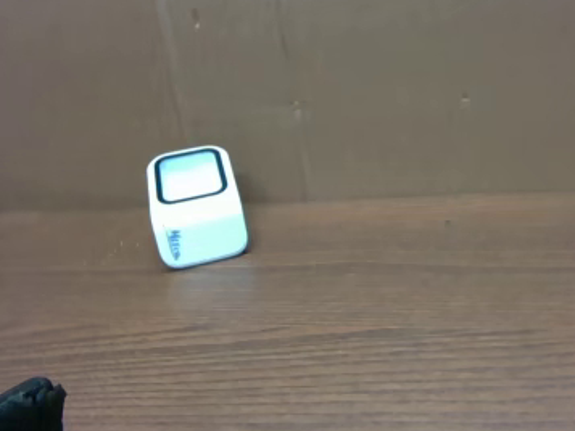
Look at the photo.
The estimated depth of pixel <284, 23> from the camera is 576 mm.
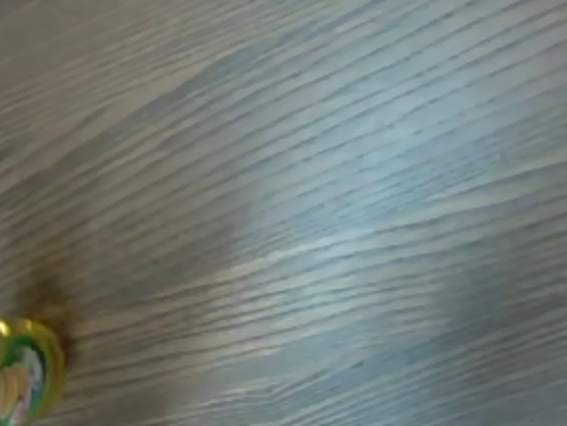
The estimated depth of pixel <418, 148> from the camera is 375 mm.
